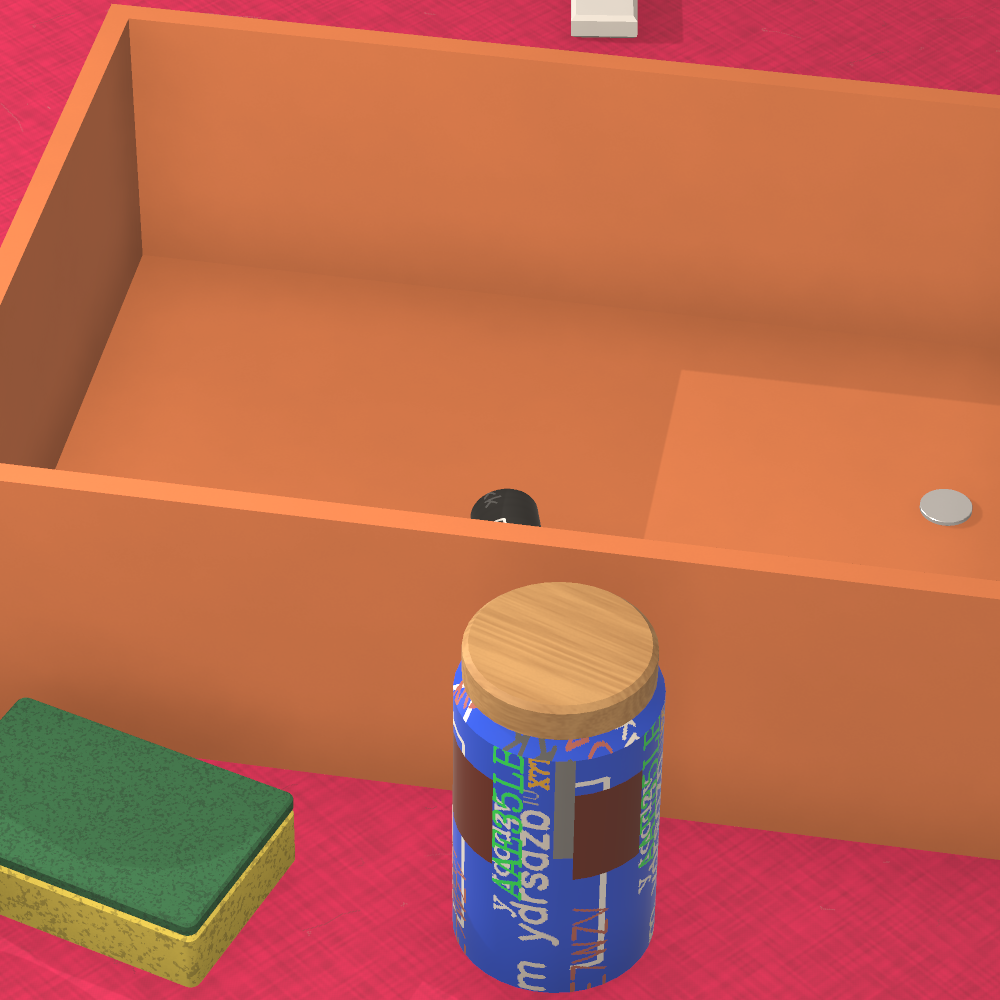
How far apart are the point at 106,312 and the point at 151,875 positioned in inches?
13.31

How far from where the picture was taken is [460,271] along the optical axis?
163.6 cm

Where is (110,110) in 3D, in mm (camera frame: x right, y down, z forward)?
(-155, -155, 1572)

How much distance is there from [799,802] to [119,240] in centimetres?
40.2

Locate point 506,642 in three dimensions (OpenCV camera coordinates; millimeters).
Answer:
(2, 46, 1279)

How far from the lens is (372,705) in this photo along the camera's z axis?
4.586 ft

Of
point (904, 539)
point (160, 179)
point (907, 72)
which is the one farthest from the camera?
point (907, 72)

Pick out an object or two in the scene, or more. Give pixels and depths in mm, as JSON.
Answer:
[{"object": "jar", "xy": [556, 787], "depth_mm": 1273}, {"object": "sponge", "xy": [132, 842], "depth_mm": 1351}]

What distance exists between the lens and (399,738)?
140.6 cm

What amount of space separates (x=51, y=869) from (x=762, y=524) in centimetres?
33.6

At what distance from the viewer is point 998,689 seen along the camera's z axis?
1.343 m

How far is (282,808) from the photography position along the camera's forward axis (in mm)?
1364

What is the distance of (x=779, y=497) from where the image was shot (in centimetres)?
154.1

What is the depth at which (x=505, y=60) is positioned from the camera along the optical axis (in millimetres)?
1566

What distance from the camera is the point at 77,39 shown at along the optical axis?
1.790 metres

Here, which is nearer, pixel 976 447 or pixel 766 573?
pixel 766 573

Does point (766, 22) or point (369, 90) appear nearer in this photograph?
point (369, 90)

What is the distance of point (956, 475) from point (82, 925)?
41.1 cm
